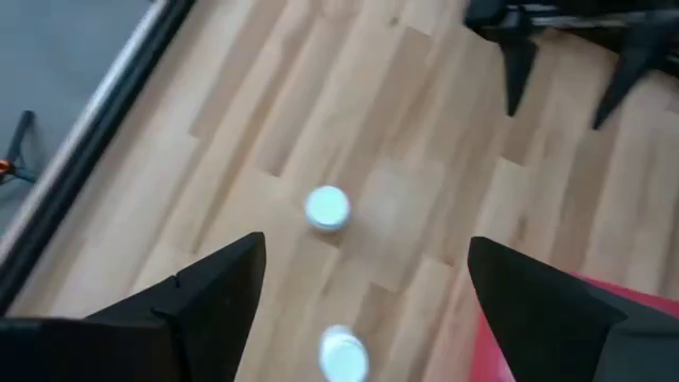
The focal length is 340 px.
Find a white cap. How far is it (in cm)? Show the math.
Location: (329, 208)
Opposite edges: (306, 208), (349, 208)
Span in the image = 349 − 306 = 43 px
True span ≈ 3.9 cm
Depth = focal length × true span / span in the image = 340 × 3.9 / 43 = 30.8 cm
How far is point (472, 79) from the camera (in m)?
0.423
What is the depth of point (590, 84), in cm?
43.6
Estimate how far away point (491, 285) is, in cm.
9.4
